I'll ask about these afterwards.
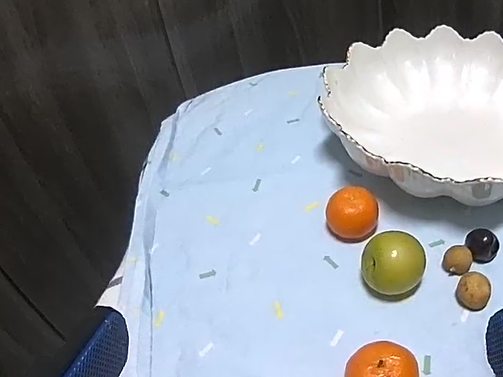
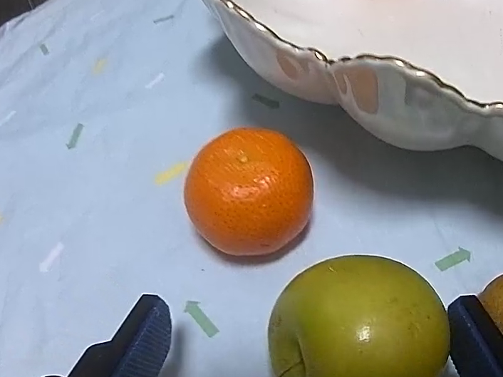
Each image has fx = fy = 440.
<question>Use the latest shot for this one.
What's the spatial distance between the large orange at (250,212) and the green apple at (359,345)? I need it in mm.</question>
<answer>The direct distance between the large orange at (250,212) and the green apple at (359,345) works out to 59 mm.</answer>
